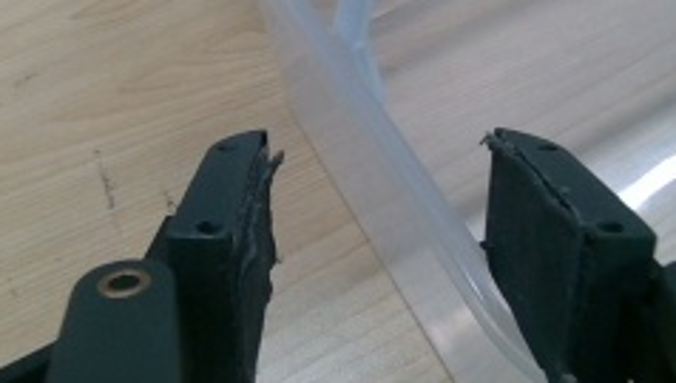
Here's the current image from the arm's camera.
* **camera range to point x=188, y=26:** 28 centimeters
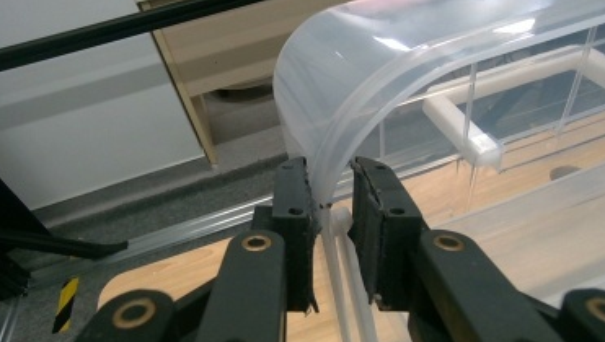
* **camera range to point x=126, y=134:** 127 centimeters
